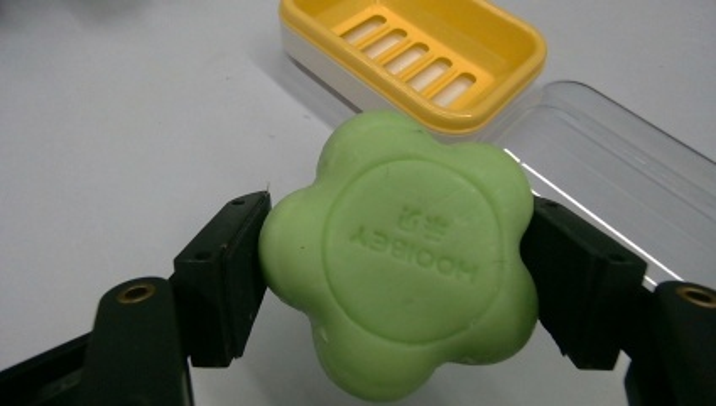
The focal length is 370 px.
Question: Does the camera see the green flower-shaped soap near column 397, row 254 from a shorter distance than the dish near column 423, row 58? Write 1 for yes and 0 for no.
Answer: 1

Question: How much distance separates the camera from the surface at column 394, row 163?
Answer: 7.3 centimetres

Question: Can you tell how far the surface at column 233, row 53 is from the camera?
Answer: 21.9 centimetres

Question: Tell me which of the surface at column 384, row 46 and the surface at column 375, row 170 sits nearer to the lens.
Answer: The surface at column 375, row 170

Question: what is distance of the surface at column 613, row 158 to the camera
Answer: 20.0 centimetres

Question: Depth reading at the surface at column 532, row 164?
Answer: 19.3 centimetres

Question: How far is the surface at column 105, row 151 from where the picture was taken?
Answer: 17.9 centimetres

